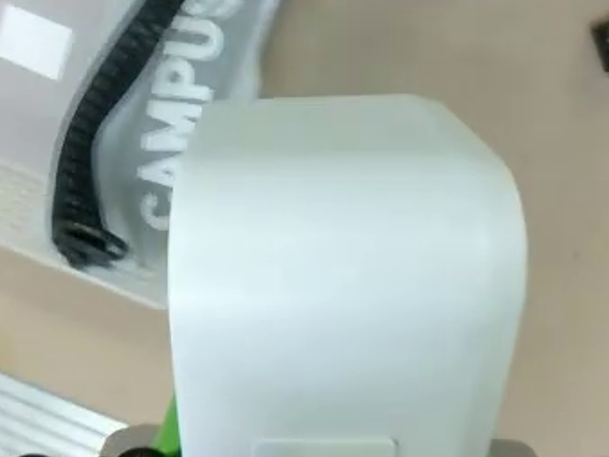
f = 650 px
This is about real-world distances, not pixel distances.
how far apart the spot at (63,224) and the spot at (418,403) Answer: 27 cm
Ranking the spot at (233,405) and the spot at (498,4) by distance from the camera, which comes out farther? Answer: the spot at (498,4)
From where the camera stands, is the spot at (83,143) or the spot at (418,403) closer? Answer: the spot at (418,403)
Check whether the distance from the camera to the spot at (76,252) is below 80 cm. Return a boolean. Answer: true
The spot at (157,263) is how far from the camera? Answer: 37 cm
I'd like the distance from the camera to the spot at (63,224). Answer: 31 cm
